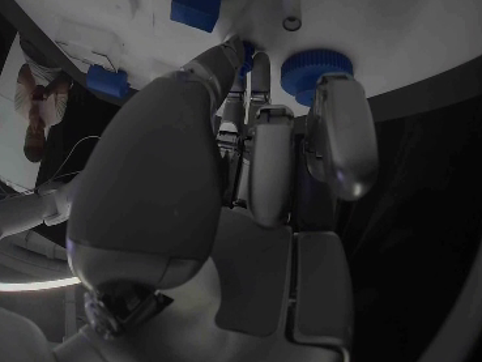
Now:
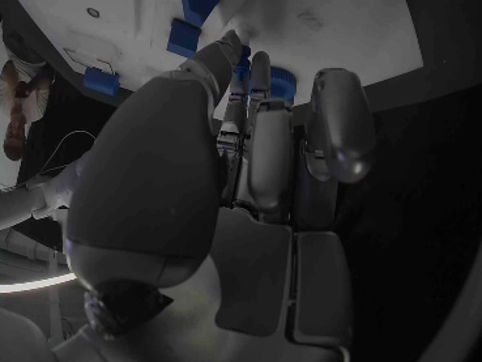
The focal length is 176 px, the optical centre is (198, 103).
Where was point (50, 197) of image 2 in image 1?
[61, 205]
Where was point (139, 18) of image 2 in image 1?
out of view
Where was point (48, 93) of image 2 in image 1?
[67, 97]
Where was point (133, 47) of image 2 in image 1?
[135, 33]
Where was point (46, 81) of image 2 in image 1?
[64, 85]
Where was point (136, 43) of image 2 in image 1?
[137, 27]
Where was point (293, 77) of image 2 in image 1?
[351, 65]
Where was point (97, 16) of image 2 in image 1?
out of view
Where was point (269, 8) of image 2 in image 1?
out of view
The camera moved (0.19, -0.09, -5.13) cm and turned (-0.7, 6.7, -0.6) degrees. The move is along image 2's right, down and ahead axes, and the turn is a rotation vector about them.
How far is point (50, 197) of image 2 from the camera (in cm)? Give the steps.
Match in image 1: (61, 205)
Lens distortion: too large to triangulate
Depth ≈ 39.5 cm
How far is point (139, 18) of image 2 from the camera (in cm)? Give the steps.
Match in image 1: out of view, so can't triangulate
Depth ≈ 13.8 cm
